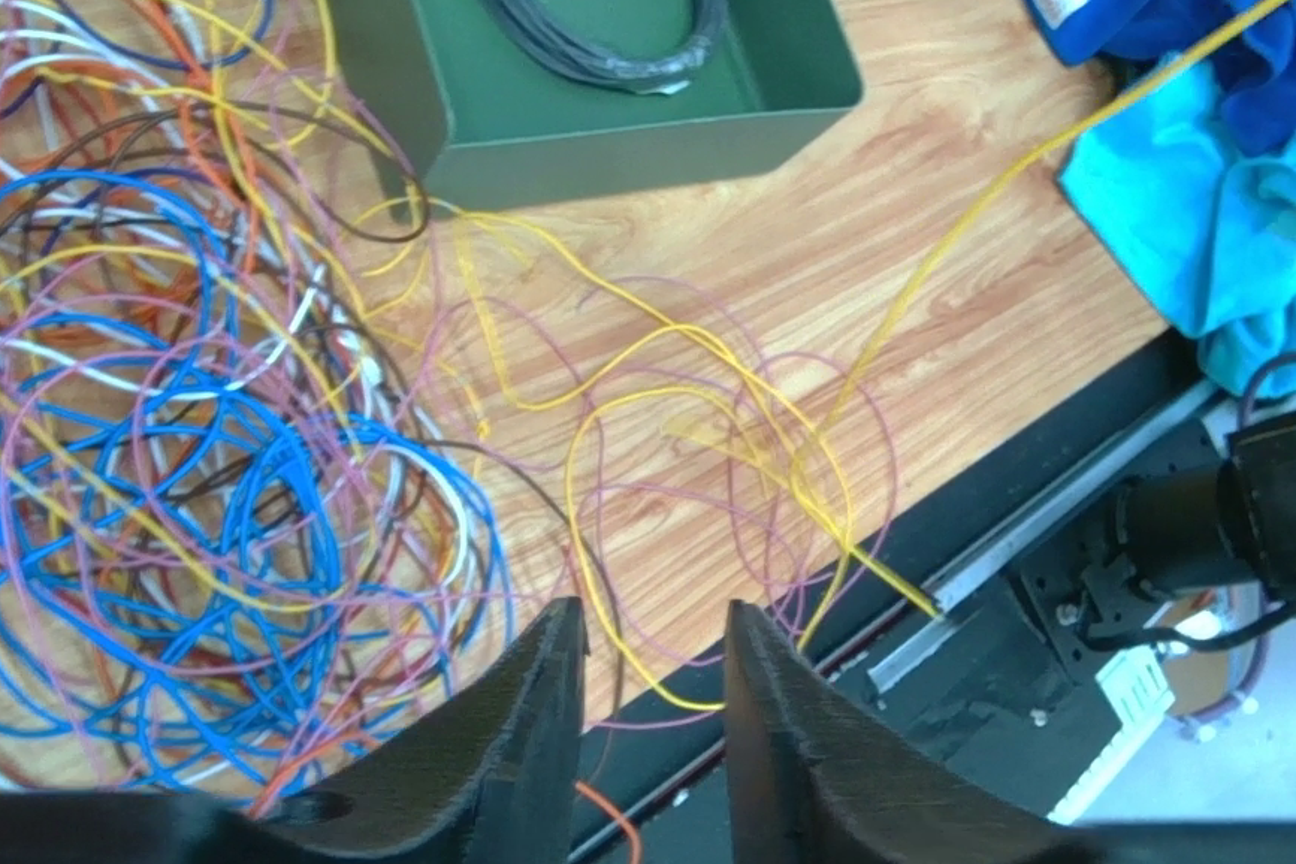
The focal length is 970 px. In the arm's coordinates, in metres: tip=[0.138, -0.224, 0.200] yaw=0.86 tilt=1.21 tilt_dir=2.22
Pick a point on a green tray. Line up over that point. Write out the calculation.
Green tray: pixel (630, 150)
Going straight down, the gripper lands at: (369, 708)
Gap right in the picture ≈ 0.067 m
Gap up in the picture ≈ 0.203 m
Picture right, in the arm's axes = (cos(yaw), sin(yaw)) = (cos(0.86), sin(0.86)) = (0.652, 0.758)
Picture up, in the arm's axes = (-sin(yaw), cos(yaw)) = (-0.758, 0.652)
Move = gap right × picture right + gap up × picture up = 0.067 × (0.652, 0.758) + 0.203 × (-0.758, 0.652) = (-0.110, 0.183) m
Goal = tip + move = (0.138, -0.224) + (-0.110, 0.183) = (0.028, -0.041) m
Length of the move = √((-0.110)² + 0.183²) = 0.214 m
Lined up before moving (within 0.02 m)? 0.214 ≥ 0.02, so no
